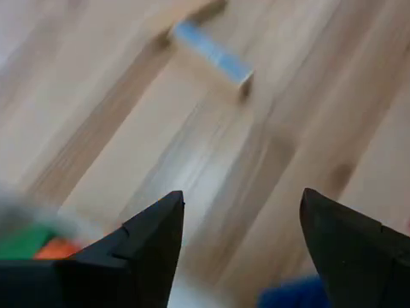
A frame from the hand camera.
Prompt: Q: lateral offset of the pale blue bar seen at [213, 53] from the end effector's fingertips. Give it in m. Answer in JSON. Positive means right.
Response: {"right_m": -0.012}

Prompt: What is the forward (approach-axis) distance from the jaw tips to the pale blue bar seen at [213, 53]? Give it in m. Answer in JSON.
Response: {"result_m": 0.126}

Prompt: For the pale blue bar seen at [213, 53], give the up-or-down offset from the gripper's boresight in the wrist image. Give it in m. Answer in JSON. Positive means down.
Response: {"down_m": -0.057}

